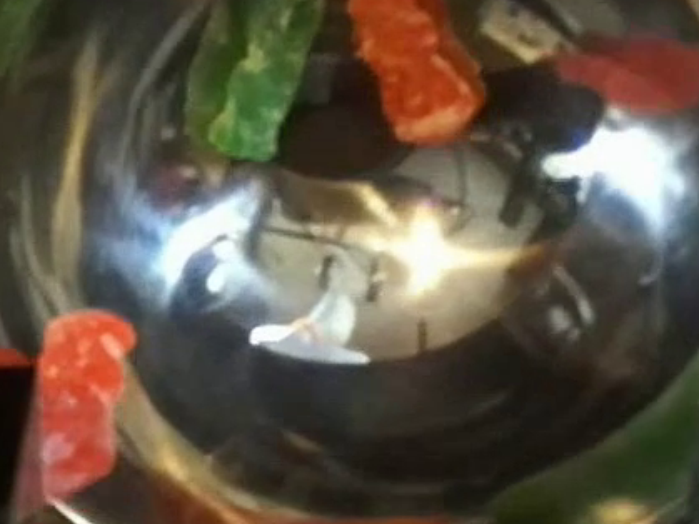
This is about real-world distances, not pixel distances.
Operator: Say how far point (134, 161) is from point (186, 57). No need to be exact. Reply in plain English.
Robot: Point (134, 161) and point (186, 57) sit about 19 millimeters from each other.
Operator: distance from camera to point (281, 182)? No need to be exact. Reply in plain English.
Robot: Point (281, 182) appears at a camera distance of 203 millimeters.
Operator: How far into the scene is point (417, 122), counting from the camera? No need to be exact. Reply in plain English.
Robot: Point (417, 122) sits 200 millimeters from the camera.
